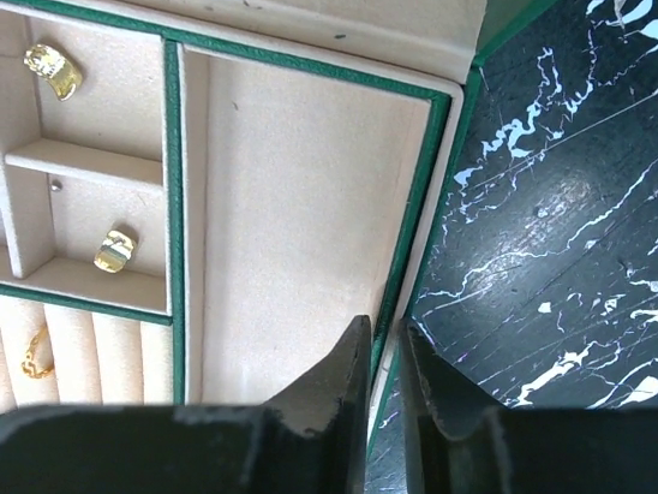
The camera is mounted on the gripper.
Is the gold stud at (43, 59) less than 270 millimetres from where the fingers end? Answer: yes
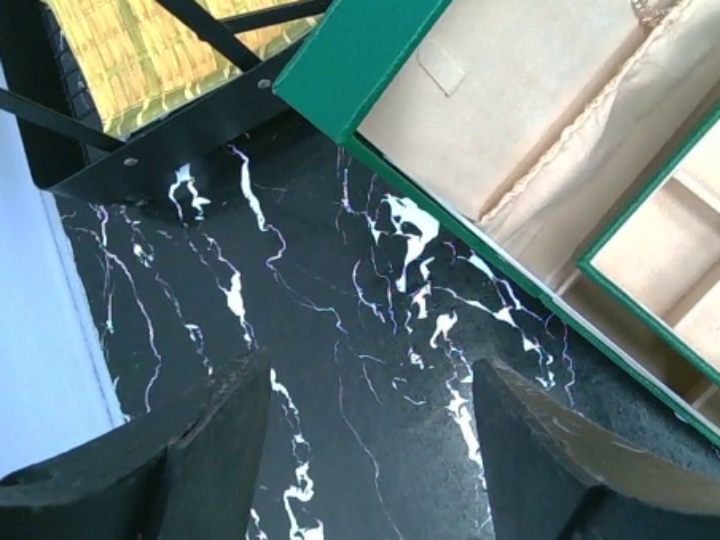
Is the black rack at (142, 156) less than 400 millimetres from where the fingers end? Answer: yes
